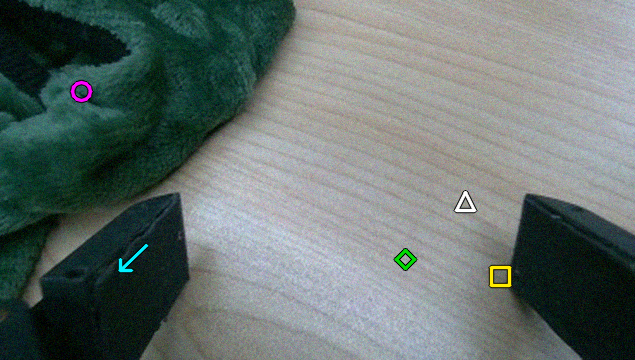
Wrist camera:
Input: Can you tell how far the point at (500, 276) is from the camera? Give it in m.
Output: 0.097 m
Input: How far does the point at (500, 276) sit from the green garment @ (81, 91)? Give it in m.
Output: 0.116 m
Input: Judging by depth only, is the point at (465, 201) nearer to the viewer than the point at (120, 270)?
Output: no
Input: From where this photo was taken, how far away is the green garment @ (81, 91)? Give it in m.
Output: 0.091 m
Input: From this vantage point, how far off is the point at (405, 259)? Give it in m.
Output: 0.099 m
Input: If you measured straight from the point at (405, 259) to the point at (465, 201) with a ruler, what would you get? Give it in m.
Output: 0.026 m
